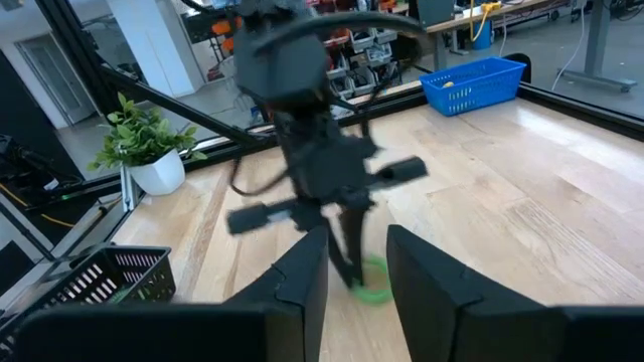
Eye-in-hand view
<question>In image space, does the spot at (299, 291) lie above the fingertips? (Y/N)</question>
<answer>N</answer>
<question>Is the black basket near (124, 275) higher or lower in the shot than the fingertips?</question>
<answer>lower</answer>
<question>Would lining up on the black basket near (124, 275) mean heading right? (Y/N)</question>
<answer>N</answer>
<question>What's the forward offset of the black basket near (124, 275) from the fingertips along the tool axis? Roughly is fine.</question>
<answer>~22 cm</answer>
